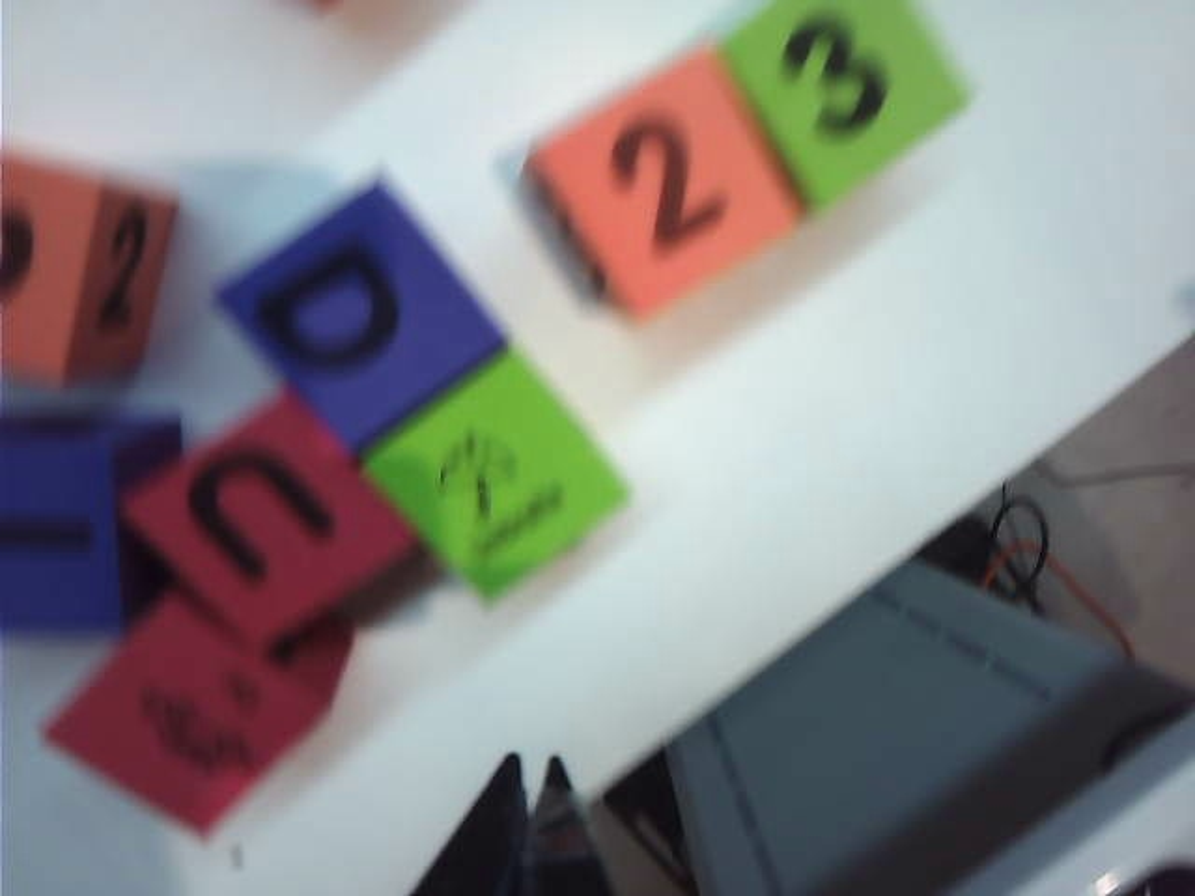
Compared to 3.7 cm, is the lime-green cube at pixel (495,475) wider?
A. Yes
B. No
A.
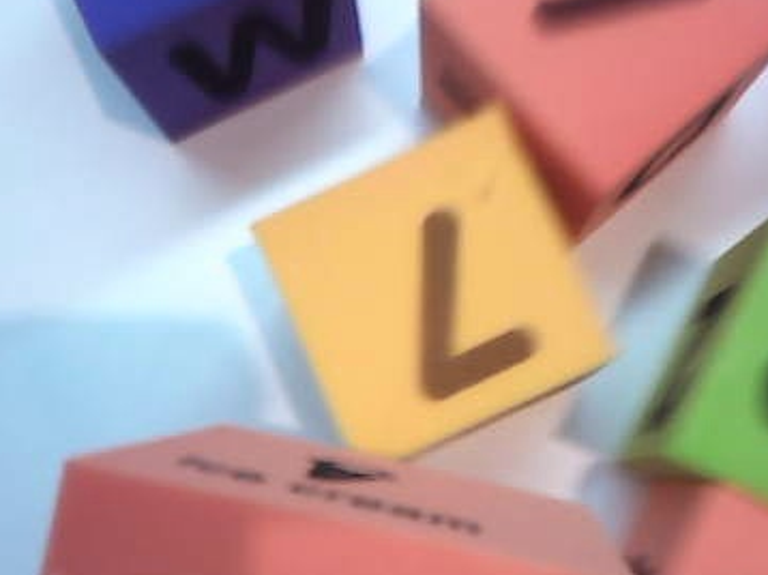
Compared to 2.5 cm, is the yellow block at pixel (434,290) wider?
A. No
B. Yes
B.
